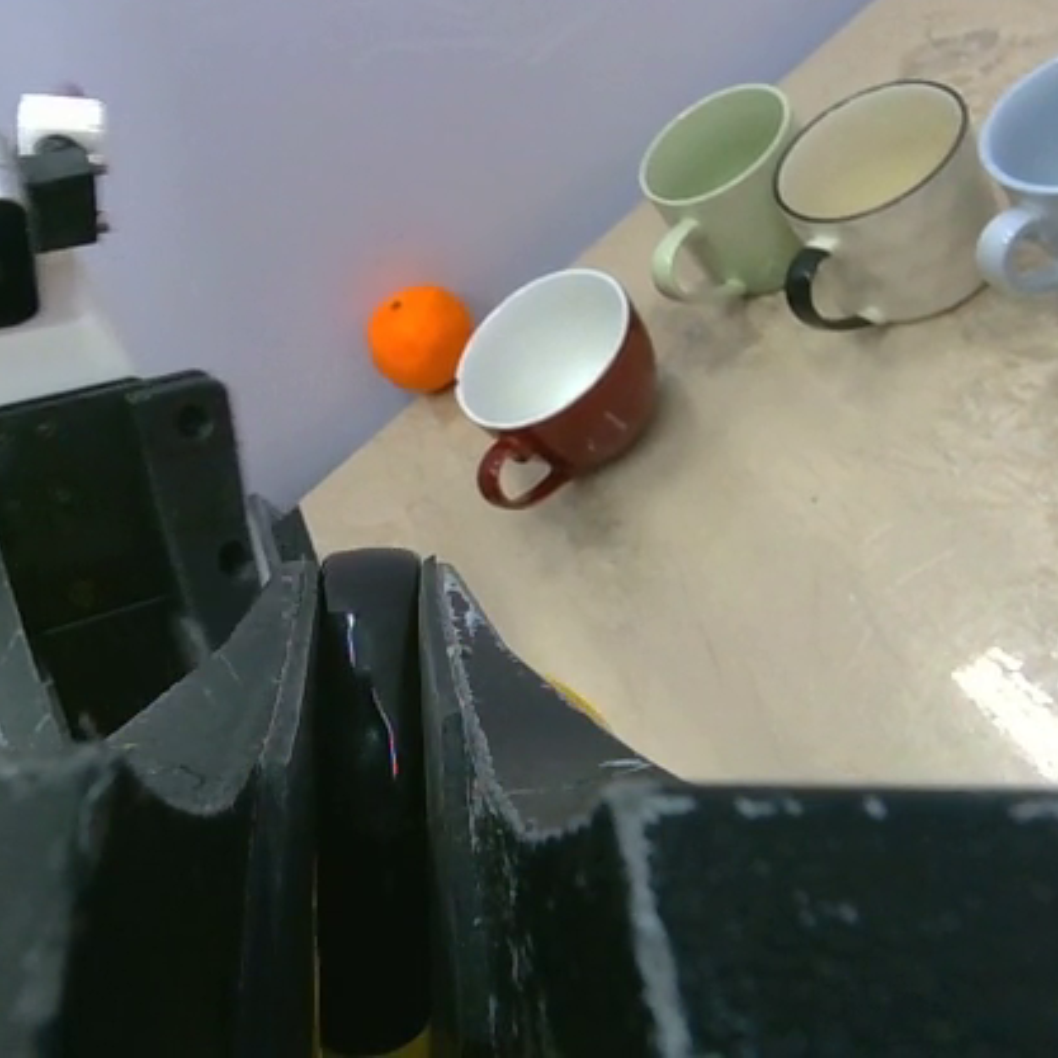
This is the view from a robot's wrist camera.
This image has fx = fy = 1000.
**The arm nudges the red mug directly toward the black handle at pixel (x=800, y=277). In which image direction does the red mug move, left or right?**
Right.

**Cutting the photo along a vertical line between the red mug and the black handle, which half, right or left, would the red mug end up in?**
Left.

